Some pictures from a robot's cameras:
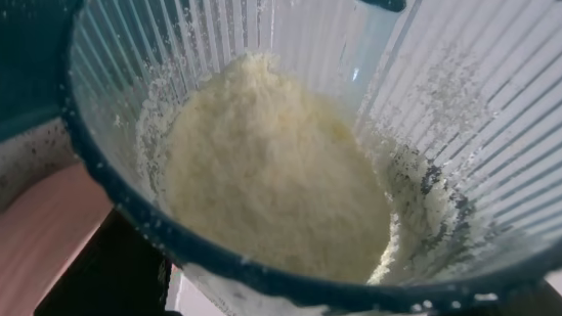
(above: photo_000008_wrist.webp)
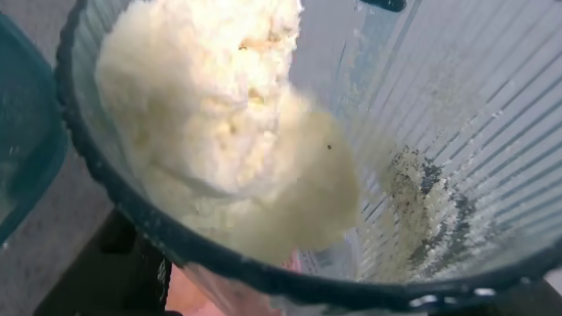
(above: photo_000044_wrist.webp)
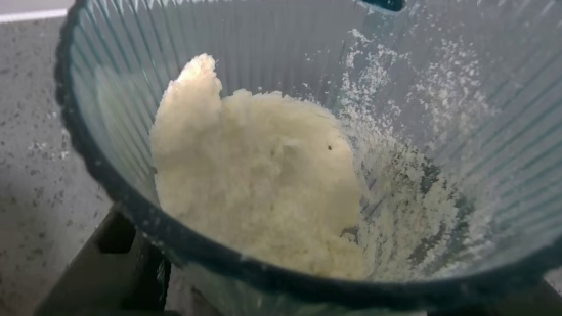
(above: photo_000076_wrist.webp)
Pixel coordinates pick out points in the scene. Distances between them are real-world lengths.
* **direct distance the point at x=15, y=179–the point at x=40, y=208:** 2.1 cm
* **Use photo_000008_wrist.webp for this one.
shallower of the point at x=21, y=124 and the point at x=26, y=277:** The point at x=21, y=124
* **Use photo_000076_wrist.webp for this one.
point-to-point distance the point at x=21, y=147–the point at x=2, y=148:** 0.8 cm
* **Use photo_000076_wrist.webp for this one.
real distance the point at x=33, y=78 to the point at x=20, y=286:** 11.3 cm
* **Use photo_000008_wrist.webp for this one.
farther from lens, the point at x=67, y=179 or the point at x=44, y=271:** The point at x=67, y=179
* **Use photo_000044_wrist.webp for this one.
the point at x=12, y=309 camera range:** 17.0 cm
